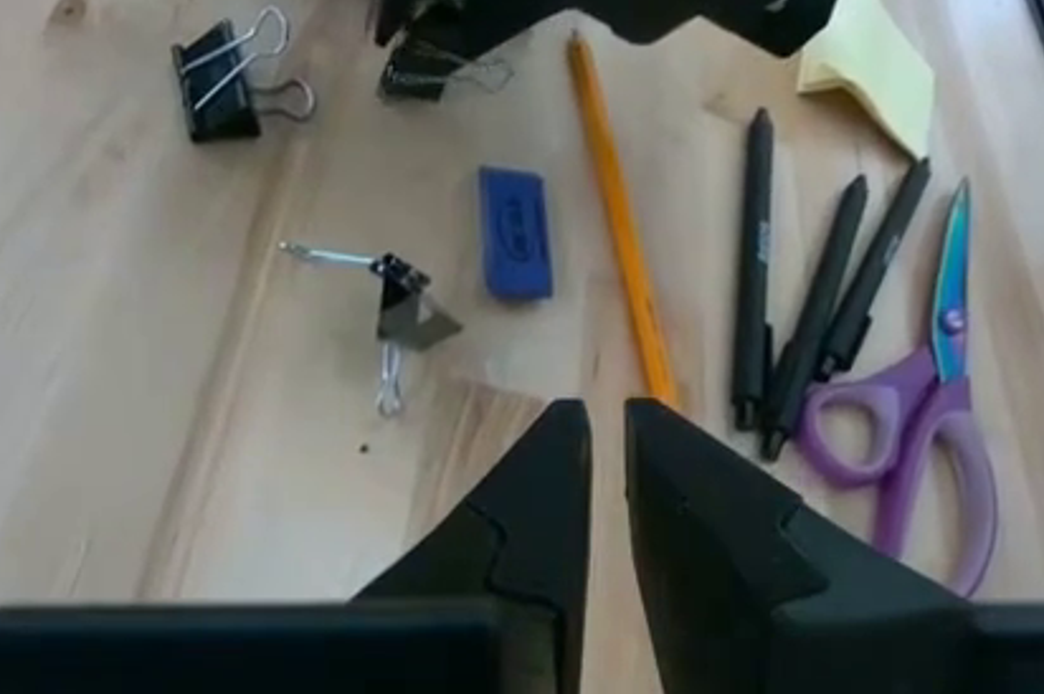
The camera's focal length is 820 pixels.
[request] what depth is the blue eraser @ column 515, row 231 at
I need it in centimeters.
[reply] About 25.9 cm
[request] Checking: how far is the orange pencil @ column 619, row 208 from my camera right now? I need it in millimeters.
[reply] About 283 mm
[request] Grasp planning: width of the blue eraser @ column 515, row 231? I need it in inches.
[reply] About 0.8 in
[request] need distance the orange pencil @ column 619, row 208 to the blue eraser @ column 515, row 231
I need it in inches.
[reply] About 1.7 in
